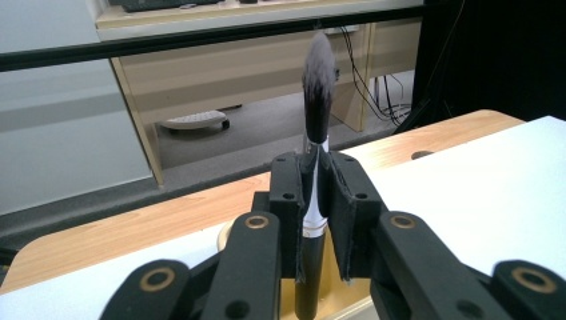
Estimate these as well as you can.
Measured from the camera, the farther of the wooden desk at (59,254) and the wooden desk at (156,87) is the wooden desk at (156,87).
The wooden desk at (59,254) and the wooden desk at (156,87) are 106 cm apart.
